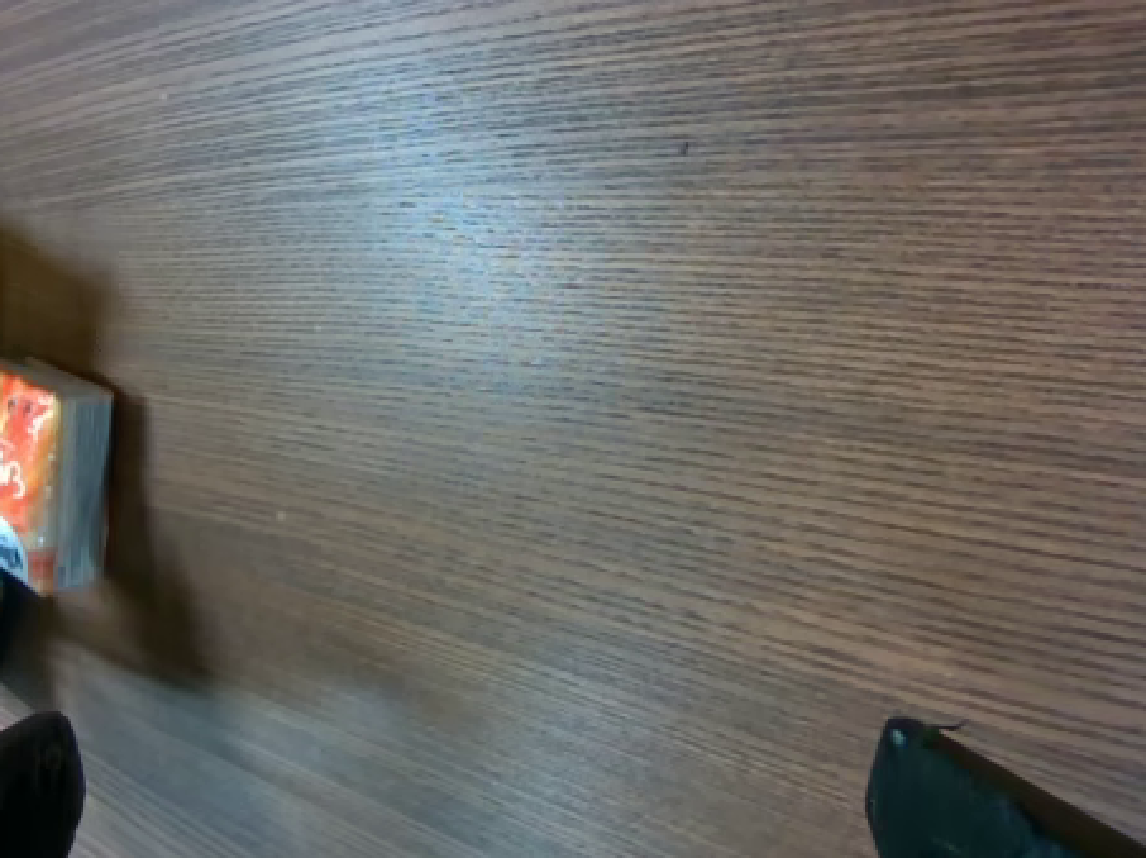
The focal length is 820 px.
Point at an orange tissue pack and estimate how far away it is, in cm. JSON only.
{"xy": [41, 413], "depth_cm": 26.8}
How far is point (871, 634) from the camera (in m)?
0.16
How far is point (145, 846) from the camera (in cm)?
33.6
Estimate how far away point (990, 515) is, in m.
0.15
